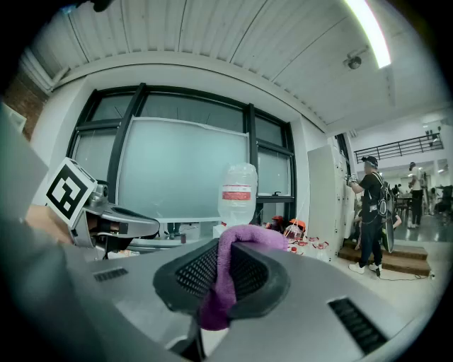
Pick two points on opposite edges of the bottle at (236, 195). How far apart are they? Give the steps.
Physical span ≈ 25.2 cm
Endpoints: (218, 194), (255, 197)
Span in the image = √((255 - 218)² + (197 - 194)²) = 37 px
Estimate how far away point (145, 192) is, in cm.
99.7
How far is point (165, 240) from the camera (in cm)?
129.6
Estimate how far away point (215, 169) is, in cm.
130.4
